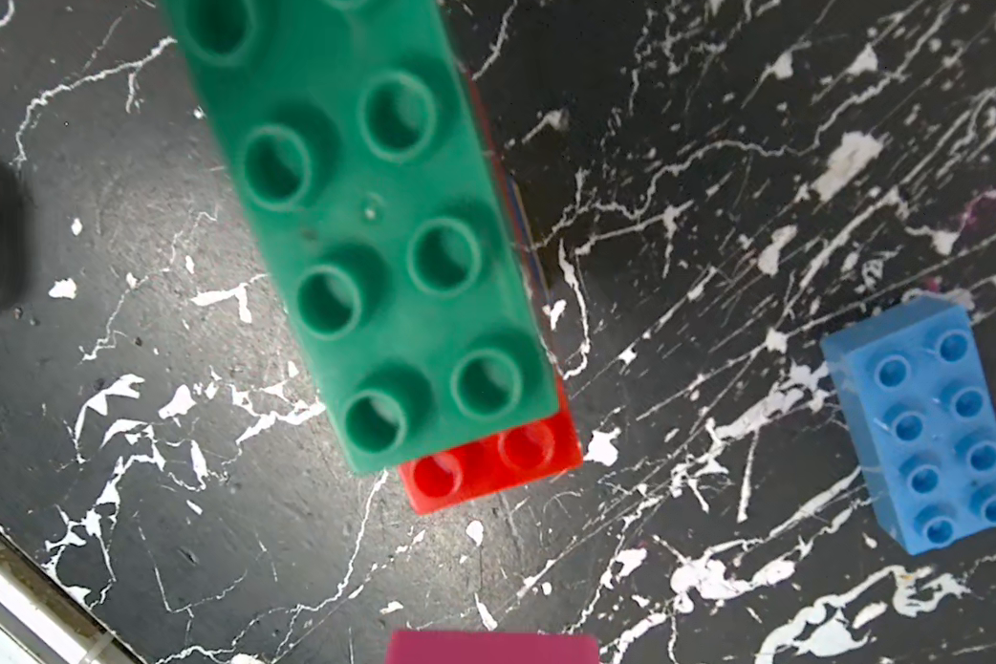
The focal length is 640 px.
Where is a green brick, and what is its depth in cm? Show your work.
Position in the image: (308, 26)
Edges: (253, 228), (481, 138)
Span in the image = √((481 − 253)² + (228 − 138)²) = 245 px
True span ≈ 3.1 cm
Distance from the camera = focal length × true span / span in the image = 640 × 3.1 / 245 = 8.1 cm
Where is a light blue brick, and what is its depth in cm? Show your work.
Position in the image: (900, 360)
Edges: (887, 310), (961, 538)
Span in the image = √((961 − 887)² + (538 − 310)²) = 240 px
True span ≈ 6.5 cm
Distance from the camera = focal length × true span / span in the image = 640 × 6.5 / 240 = 17.3 cm
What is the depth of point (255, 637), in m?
0.239
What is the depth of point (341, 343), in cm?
8.5
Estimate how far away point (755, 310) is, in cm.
19.5
